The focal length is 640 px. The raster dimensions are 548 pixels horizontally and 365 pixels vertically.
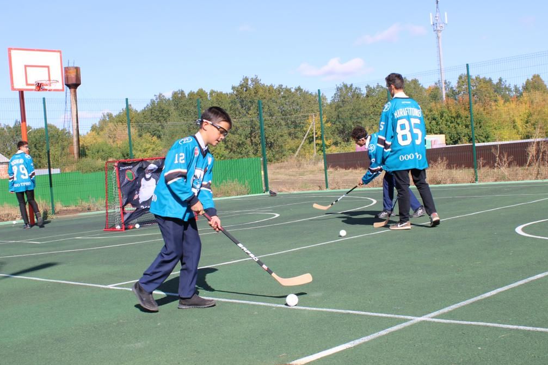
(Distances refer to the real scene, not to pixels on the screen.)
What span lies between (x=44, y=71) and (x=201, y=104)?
5.58 metres

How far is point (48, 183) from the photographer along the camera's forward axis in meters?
23.5

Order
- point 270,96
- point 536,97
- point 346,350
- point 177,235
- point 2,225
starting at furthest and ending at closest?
1. point 270,96
2. point 536,97
3. point 2,225
4. point 177,235
5. point 346,350

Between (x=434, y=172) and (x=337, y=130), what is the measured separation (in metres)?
39.6

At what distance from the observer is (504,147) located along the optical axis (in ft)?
97.1

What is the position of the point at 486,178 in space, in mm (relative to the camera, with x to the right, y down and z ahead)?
(6958, -115, 20916)

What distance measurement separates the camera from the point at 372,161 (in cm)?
1109

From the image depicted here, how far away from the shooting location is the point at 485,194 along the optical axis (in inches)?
599

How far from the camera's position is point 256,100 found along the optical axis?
58.8 metres

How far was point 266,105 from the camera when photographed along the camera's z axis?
49.6m

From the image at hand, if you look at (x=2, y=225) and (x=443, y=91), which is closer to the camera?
(x=2, y=225)

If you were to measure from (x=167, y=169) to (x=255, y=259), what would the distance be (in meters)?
1.26

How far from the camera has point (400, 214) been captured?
388 inches

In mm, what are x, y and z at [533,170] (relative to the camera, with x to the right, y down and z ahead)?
(7849, -353, 19297)

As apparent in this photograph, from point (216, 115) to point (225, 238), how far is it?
17.6 ft

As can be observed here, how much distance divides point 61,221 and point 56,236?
4.84 m

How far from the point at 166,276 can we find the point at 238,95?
58882 mm

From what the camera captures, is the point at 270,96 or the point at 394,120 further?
the point at 270,96

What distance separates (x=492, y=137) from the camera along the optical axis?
39.3m

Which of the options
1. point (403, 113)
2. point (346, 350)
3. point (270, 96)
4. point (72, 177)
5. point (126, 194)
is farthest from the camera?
point (270, 96)

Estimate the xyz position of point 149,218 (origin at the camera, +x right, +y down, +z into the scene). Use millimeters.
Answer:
(-3042, 874, 15607)

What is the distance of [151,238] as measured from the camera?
38.6 ft
